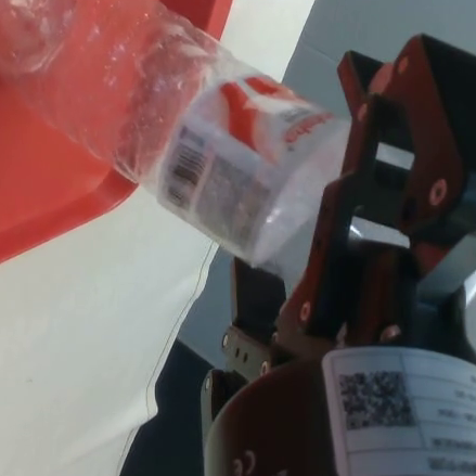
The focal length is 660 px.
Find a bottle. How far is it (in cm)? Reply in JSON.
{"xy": [234, 153], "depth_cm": 23.6}
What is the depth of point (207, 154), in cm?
24.1
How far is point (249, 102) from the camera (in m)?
0.244
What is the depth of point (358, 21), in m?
1.125
